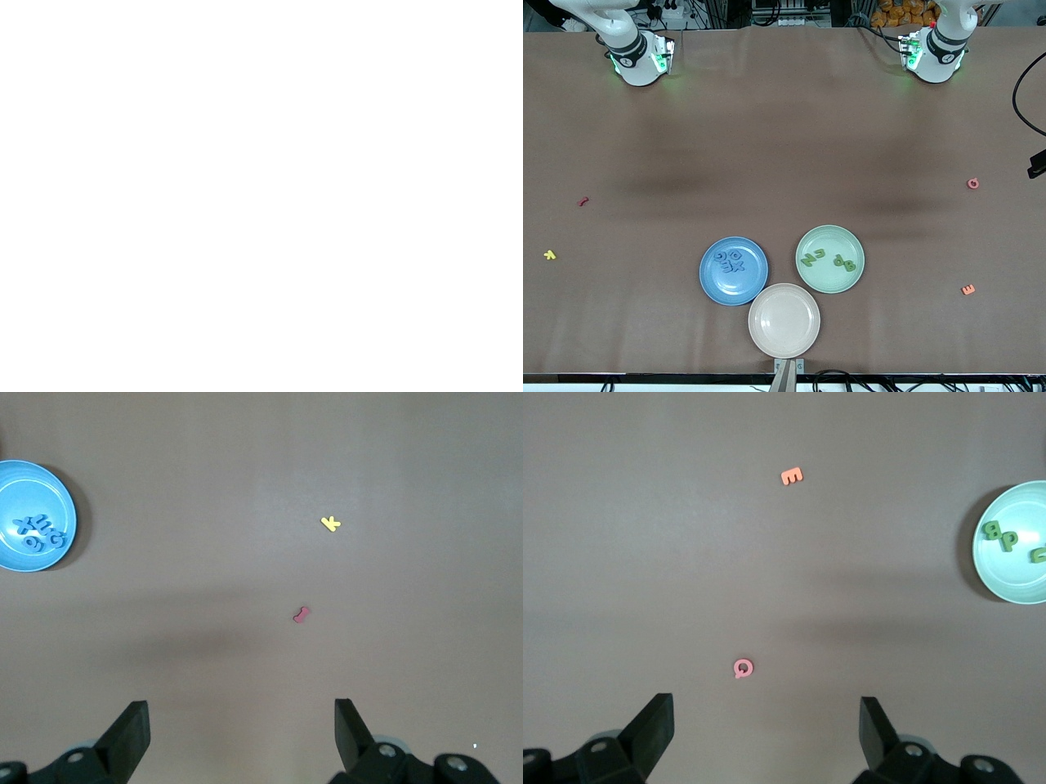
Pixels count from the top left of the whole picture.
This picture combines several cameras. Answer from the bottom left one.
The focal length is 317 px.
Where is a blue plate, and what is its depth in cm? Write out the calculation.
Pixel: (33, 482)
Edges: (38, 464), (38, 570)
Span in pixels = 570 - 464 = 106 px
Actual span ≈ 18.8 cm
Depth = focal length × actual span / span in pixels = 317 × 18.8 / 106 = 56.2 cm
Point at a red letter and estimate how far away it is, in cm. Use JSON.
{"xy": [302, 615], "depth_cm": 61.7}
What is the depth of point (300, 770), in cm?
66.7
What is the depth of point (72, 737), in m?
0.65
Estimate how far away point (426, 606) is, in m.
0.62
